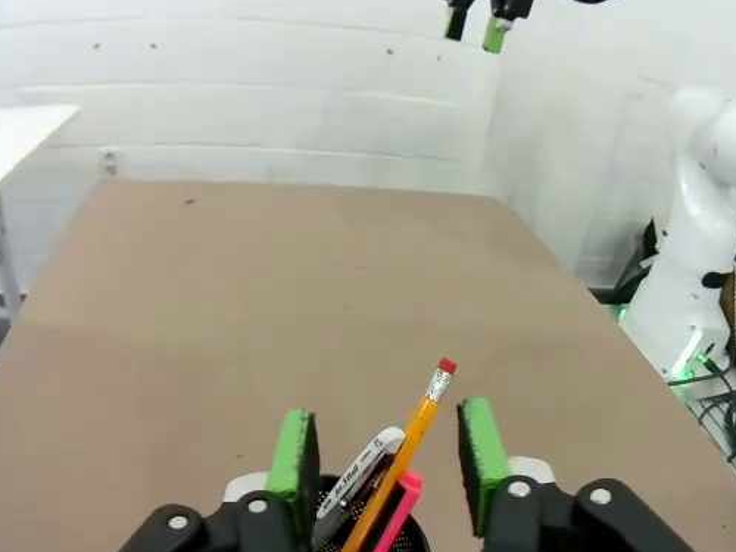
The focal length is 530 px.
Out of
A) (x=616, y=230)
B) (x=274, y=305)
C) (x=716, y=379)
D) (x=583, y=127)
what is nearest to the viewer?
(x=274, y=305)

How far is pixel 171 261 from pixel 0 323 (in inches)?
67.02

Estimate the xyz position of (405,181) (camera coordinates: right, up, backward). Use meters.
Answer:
(0.124, 0.311, -1.744)

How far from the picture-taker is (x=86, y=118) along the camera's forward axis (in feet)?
4.68

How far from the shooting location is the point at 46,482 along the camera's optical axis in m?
0.28

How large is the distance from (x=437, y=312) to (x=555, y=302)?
5.60 inches

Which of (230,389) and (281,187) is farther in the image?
(281,187)

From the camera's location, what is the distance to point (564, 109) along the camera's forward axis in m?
1.68

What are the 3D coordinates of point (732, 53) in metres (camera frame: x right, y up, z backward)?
(1.445, 0.888, -1.638)

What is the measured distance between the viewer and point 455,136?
168.3 cm

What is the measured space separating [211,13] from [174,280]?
1170 millimetres

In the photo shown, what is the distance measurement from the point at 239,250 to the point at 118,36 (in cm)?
117.6

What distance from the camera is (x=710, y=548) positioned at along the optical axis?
0.29 m

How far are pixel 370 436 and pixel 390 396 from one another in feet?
0.14

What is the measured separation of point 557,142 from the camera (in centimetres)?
174.5

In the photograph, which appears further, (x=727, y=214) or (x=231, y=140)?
(x=231, y=140)

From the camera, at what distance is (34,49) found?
4.175 ft

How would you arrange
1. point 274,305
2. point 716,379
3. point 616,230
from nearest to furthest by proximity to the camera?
point 274,305, point 716,379, point 616,230

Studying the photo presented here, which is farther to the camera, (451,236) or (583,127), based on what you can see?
(583,127)

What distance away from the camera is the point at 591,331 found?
506 millimetres

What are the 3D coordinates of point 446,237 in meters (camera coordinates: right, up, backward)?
(0.095, 0.047, -0.642)

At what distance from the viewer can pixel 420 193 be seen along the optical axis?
0.76 meters

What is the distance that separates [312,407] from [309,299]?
137 mm
